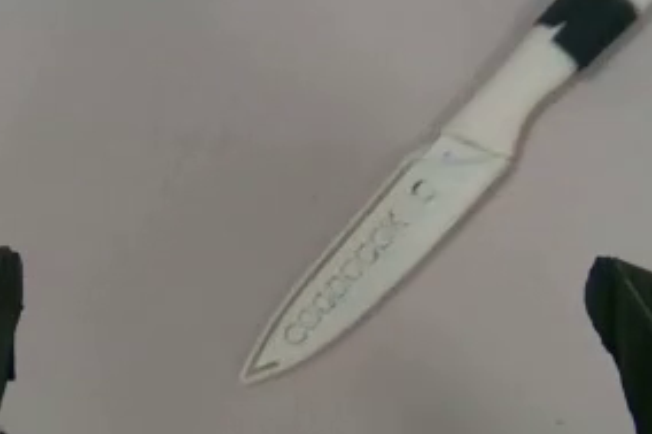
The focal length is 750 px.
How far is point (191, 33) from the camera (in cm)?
27.1
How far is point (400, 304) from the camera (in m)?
0.243
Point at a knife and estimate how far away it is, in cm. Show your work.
Location: (464, 155)
Endpoints: (443, 128), (499, 179)
Apparent size = sqrt((499 - 443)**2 + (179 - 128)**2) = 76 px
Real size ~ 2.4 cm
Distance from the camera = focal length * real size / apparent size = 750 * 2.4 / 76 = 23.7 cm
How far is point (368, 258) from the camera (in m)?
0.244
